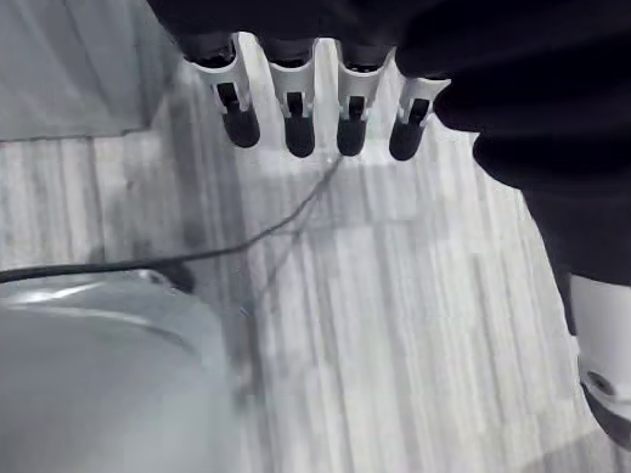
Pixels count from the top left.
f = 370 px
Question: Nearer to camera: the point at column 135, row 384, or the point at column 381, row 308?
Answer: point at column 135, row 384

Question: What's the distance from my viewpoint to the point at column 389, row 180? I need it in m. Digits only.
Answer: 0.709

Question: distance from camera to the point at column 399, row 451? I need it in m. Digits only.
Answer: 0.684

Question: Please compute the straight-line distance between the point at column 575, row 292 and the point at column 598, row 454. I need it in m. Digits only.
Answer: 1.158

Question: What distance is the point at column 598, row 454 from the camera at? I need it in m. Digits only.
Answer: 0.887

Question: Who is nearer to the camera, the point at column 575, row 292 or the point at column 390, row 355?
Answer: point at column 575, row 292

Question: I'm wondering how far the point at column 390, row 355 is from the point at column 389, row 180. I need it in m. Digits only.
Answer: 0.334

